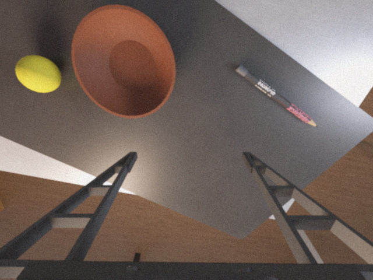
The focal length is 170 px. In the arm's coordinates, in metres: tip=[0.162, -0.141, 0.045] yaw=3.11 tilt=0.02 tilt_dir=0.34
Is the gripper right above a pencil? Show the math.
Pencil: pixel (274, 95)
Where the gripper would land: (191, 113)
Error right in the picture ≈ 0.102 m
Error up in the picture ≈ 0.026 m
Picture right, in the arm's axes = (cos(yaw), sin(yaw)) = (cos(3.11), sin(3.11)) = (-1.000, 0.032)
Picture up, in the arm's axes = (-sin(yaw), cos(yaw)) = (-0.032, -1.000)
Move = error right · picture right + error up · picture up = 0.102 · (-1.000, 0.032) + 0.026 · (-0.032, -1.000) = (-0.103, -0.023) m
Target = tip + move = (0.162, -0.141) + (-0.103, -0.023) = (0.059, -0.164) m
Length of the move = √((-0.103)² + (-0.023)²) = 0.106 m
Lined up (within 0.02 m)? 0.106 ≥ 0.02, so no
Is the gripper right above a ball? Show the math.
Ball: pixel (38, 73)
Where the gripper would land: (191, 113)
Error right in the picture ≈ -0.162 m
Error up in the picture ≈ 0.054 m
Picture right, in the arm's axes = (cos(yaw), sin(yaw)) = (cos(3.11), sin(3.11)) = (-1.000, 0.032)
Picture up, in the arm's axes = (-sin(yaw), cos(yaw)) = (-0.032, -1.000)
Move = error right · picture right + error up · picture up = -0.162 · (-1.000, 0.032) + 0.054 · (-0.032, -1.000) = (0.160, -0.059) m
Target = tip + move = (0.162, -0.141) + (0.160, -0.059) = (0.322, -0.200) m
Length of the move = √(0.160² + (-0.059)²) = 0.171 m
Lined up (within 0.02 m)? 0.171 ≥ 0.02, so no
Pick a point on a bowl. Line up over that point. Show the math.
Bowl: pixel (123, 61)
Where the gripper would land: (191, 113)
Error right in the picture ≈ -0.080 m
Error up in the picture ≈ 0.065 m
Picture right, in the arm's axes = (cos(yaw), sin(yaw)) = (cos(3.11), sin(3.11)) = (-1.000, 0.032)
Picture up, in the arm's axes = (-sin(yaw), cos(yaw)) = (-0.032, -1.000)
Move = error right · picture right + error up · picture up = -0.080 · (-1.000, 0.032) + 0.065 · (-0.032, -1.000) = (0.078, -0.068) m
Target = tip + move = (0.162, -0.141) + (0.078, -0.068) = (0.240, -0.209) m
Length of the move = √(0.078² + (-0.068)²) = 0.103 m
Lined up before the move (within 0.02 m)? 0.103 ≥ 0.02, so no
